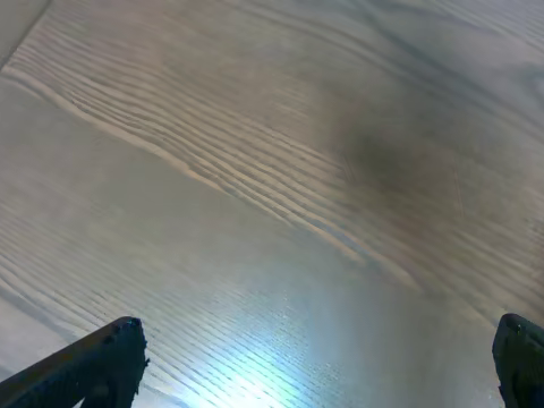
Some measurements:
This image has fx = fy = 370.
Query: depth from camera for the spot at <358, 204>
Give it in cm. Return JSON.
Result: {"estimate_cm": 36}
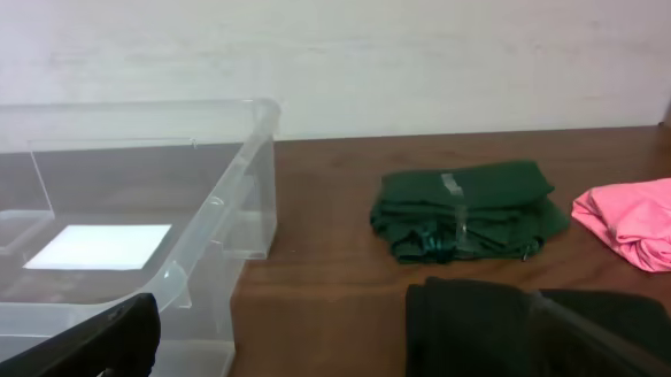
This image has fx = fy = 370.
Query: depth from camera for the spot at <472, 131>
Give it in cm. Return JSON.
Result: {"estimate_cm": 63}
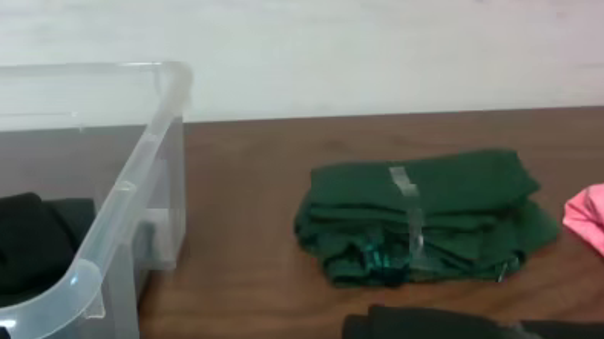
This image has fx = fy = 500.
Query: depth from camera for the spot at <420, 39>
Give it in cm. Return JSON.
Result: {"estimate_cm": 61}
